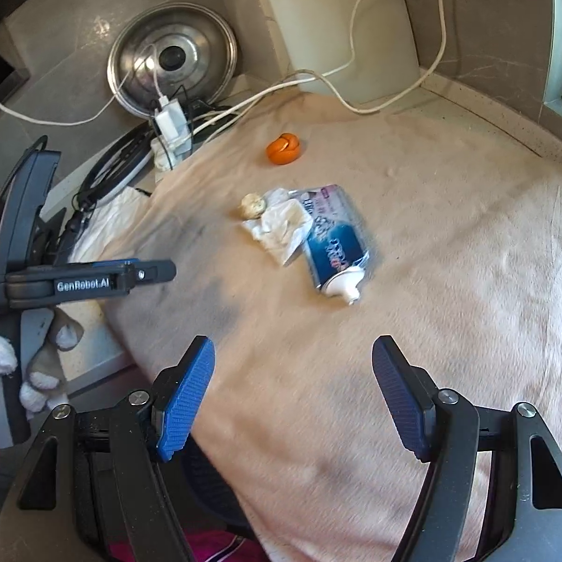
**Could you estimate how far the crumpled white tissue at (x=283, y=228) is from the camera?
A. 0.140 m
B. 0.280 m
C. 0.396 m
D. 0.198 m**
B

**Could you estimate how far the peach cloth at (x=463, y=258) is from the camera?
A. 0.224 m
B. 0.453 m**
A

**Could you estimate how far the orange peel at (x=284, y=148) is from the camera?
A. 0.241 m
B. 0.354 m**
B

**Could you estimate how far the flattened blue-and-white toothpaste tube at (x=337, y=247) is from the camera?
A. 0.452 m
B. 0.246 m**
B

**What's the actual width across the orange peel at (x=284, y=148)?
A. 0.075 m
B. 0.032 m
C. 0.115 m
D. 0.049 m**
D

